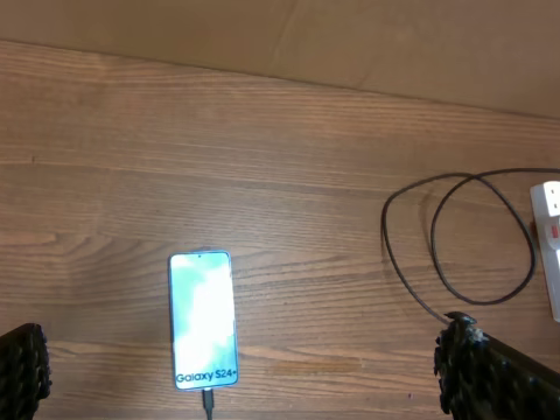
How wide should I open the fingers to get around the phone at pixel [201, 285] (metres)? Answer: 0.076 m
